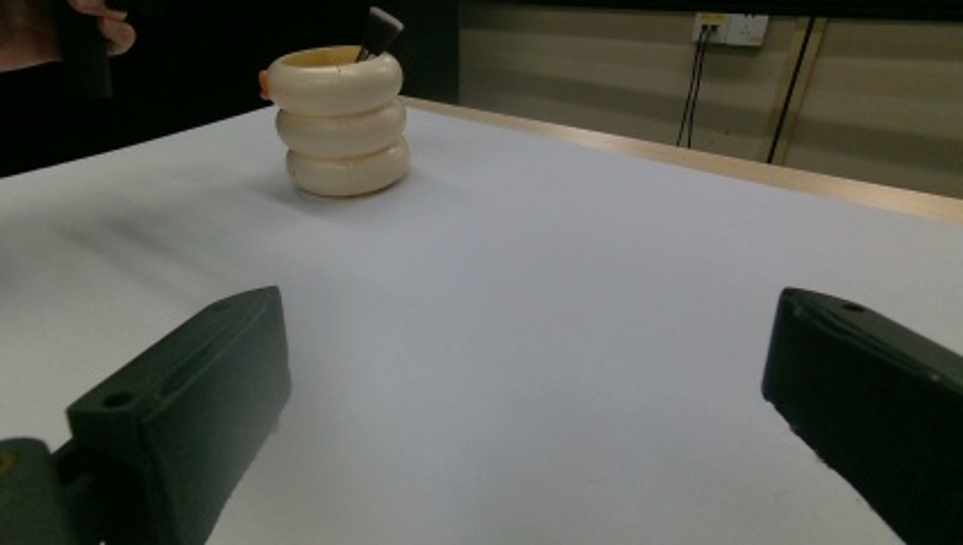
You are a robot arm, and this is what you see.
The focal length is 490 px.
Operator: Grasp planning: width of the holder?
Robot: 98mm
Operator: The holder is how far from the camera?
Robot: 357mm
